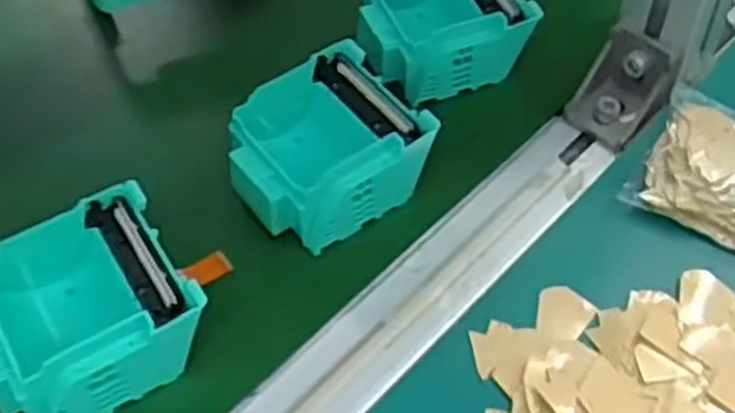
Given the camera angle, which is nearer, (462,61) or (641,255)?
(641,255)

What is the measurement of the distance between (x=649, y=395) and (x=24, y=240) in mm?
255

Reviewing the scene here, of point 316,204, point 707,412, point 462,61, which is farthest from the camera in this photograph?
point 462,61

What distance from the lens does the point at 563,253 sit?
14.87 inches

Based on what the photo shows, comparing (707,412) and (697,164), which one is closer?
(707,412)

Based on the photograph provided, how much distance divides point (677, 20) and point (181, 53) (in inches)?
10.54

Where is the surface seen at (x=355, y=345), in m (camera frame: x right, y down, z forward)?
(-0.005, 0.057, 0.362)

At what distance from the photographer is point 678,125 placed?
397 millimetres

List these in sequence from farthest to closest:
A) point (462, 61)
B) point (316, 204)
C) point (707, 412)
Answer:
1. point (462, 61)
2. point (316, 204)
3. point (707, 412)

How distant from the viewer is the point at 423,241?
15.46 inches

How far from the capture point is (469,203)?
0.402m

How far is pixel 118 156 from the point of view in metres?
0.440

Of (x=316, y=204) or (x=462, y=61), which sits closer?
(x=316, y=204)

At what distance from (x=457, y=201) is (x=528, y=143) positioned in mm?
52

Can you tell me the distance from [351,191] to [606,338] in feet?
0.410

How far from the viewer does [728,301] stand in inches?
14.24

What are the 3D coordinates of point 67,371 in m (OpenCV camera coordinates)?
(-0.107, 0.059, 0.331)

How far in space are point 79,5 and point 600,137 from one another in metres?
0.295

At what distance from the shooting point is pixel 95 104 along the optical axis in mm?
460

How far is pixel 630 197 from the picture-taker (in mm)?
386

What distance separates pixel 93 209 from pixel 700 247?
0.263m

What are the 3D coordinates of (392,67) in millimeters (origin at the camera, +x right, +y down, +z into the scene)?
(13, -71, 439)

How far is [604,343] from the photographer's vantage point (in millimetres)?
352
